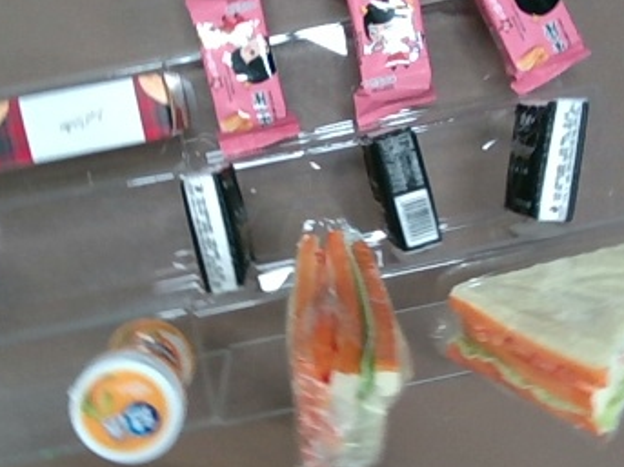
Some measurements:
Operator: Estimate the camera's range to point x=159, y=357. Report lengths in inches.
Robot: Its depth is about 14.1 inches.
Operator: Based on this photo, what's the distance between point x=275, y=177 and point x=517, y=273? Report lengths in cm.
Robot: Roughly 21.5 centimeters.
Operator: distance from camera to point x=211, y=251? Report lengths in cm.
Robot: I'd say 42.5 centimeters.
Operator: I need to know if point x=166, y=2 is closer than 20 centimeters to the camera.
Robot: no
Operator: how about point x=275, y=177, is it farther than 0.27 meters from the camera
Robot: yes
